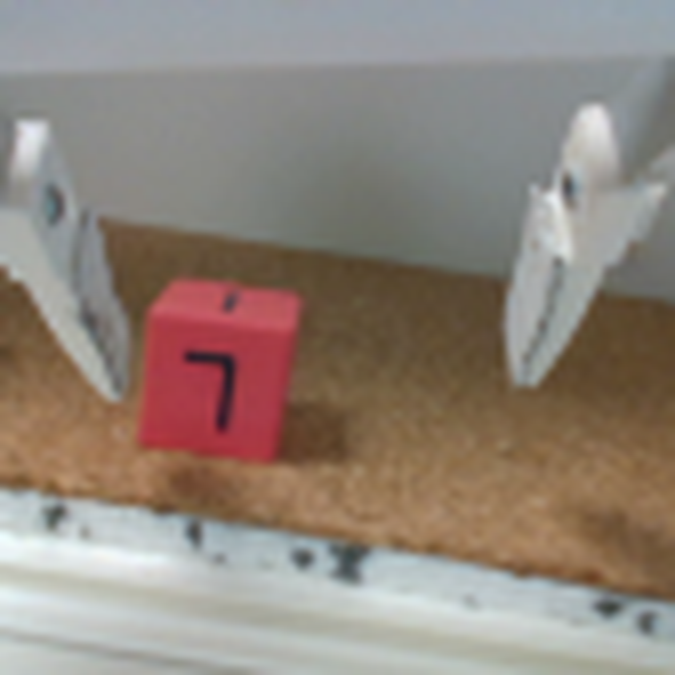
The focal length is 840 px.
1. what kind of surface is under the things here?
a brown, cork-like surface
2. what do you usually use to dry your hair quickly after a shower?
a hair dryer
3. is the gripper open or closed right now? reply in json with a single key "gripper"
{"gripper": "open"}
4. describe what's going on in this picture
a red block with black markings on it sits on a brown, speckled surface, between two white gripper fingers but nearer the left one. behind it is a plain grey surface, and along the front there's a white edge with dark chips or spots. the picture is a bit blurry.
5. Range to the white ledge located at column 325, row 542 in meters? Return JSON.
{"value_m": 0.172}
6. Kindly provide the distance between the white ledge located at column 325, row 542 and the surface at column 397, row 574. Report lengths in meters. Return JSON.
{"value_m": 0.017}
